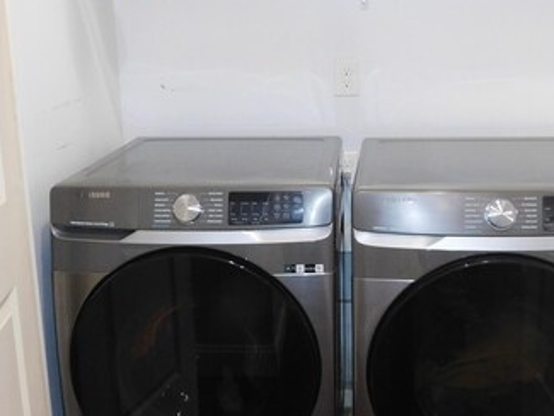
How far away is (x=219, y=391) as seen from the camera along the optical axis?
5.33ft

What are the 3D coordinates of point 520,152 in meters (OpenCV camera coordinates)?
(0.63, -0.14, 1.79)

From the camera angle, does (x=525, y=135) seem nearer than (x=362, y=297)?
No

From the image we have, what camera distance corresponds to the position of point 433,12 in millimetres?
2013

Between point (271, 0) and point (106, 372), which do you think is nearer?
point (106, 372)

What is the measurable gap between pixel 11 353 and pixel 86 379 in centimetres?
38

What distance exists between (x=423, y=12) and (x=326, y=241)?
0.89m

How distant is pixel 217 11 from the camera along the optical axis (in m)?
2.09

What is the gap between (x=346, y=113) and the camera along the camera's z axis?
2123 millimetres

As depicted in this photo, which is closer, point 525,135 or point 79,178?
point 79,178

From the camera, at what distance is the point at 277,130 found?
216cm

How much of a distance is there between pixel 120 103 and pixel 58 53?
419 millimetres

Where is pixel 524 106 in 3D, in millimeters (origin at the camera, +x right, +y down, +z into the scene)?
(737, -302, 2049)

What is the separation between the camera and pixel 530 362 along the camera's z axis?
4.93 ft

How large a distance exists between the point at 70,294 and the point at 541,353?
103 cm

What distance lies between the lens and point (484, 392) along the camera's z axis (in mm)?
1538

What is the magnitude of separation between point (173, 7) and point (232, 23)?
18 cm

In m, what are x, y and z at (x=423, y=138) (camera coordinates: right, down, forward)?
(0.42, -0.20, 2.02)

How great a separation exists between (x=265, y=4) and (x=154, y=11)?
1.09 feet

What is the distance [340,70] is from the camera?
209cm

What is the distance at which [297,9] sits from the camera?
2.07 metres
